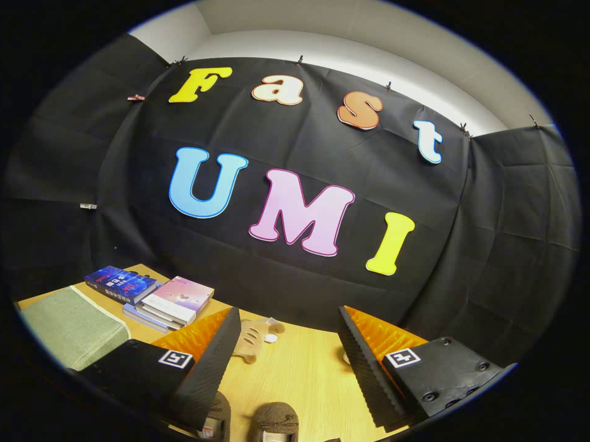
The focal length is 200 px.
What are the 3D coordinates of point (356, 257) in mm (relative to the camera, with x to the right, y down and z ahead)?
(251, 168, 778)

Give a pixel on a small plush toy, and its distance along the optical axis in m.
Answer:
[254,339], 0.461 m

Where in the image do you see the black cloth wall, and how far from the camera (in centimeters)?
[294, 289], 76.1 centimeters

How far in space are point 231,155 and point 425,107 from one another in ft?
3.656

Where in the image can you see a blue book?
(120,284)

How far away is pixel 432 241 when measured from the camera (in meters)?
0.810

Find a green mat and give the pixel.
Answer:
[70, 329]

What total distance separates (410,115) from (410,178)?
432 millimetres

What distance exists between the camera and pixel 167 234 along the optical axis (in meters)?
0.741

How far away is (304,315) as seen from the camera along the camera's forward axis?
764 millimetres

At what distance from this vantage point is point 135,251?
0.765 metres

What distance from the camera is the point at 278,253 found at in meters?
0.756

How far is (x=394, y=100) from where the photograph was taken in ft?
2.581

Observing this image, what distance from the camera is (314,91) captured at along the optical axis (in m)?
0.738

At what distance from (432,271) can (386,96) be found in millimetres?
1079

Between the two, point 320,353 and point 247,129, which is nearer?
point 320,353

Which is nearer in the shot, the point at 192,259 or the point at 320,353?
the point at 320,353

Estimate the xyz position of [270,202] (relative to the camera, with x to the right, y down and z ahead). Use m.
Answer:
(-0.093, -0.078, 0.746)

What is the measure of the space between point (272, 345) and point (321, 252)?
43.6 cm

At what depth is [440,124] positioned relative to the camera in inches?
31.56
